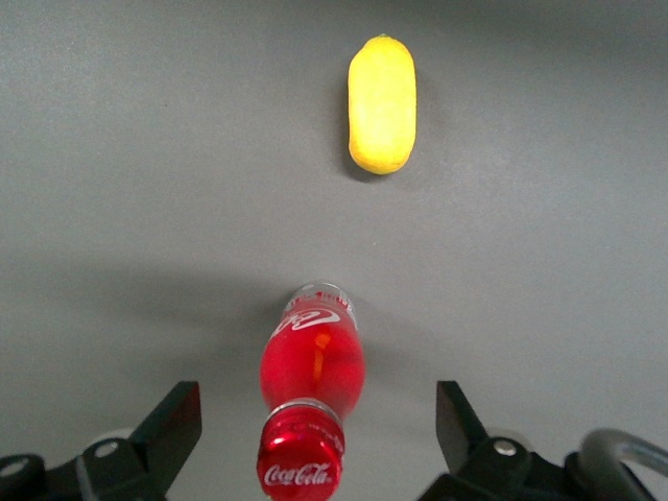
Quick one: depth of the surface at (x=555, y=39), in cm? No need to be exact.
28
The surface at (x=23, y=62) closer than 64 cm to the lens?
Yep.
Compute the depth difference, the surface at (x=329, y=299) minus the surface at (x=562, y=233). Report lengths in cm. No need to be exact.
-4
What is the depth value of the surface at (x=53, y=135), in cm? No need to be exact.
28
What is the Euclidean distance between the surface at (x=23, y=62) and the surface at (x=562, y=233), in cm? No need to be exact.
40
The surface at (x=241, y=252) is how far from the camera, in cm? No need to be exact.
29
